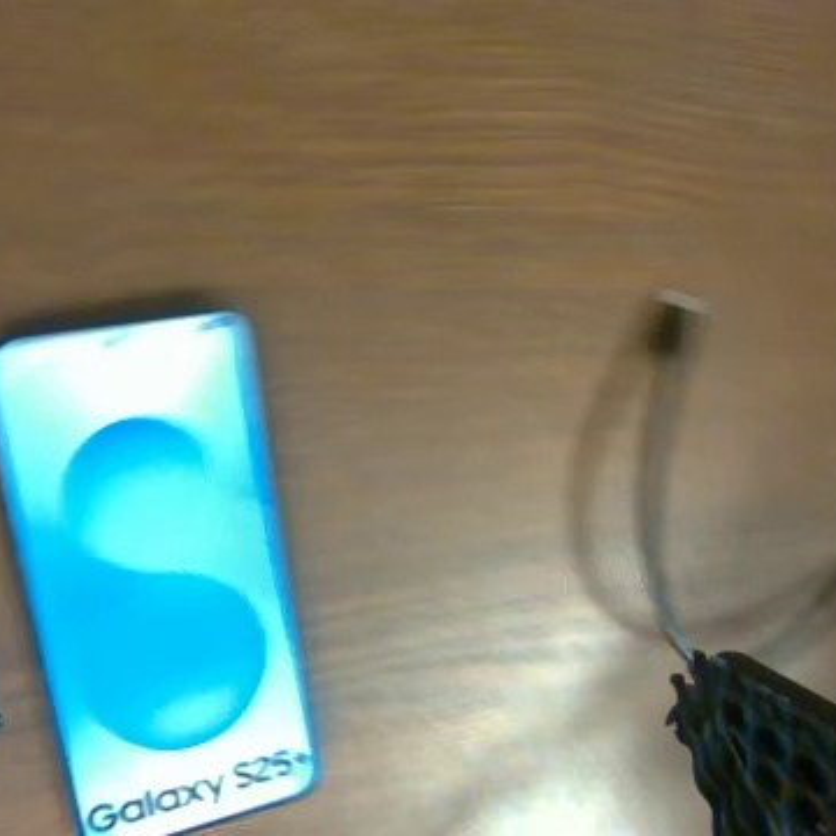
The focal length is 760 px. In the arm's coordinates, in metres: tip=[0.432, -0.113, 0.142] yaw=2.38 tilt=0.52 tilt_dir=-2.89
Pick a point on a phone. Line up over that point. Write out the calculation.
Phone: pixel (121, 402)
Going straight down, the gripper lands at: (213, 521)
Gap right in the picture ≈ -0.027 m
Gap up in the picture ≈ 0.035 m
Picture right, in the arm's axes = (cos(yaw), sin(yaw)) = (cos(2.38), sin(2.38)) = (-0.724, 0.690)
Picture up, in the arm's axes = (-sin(yaw), cos(yaw)) = (-0.690, -0.724)
Move = gap right * picture right + gap up * picture up = -0.027 * (-0.724, 0.690) + 0.035 * (-0.690, -0.724) = (-0.005, -0.044) m
New position = tip + move = (0.432, -0.113) + (-0.005, -0.044) = (0.427, -0.157) m
Distance to move = sqrt((-0.005)^2 + (-0.044)^2) = 0.044 m
Lined up before moving (within 0.02 m)? 0.044 >= 0.02, so no
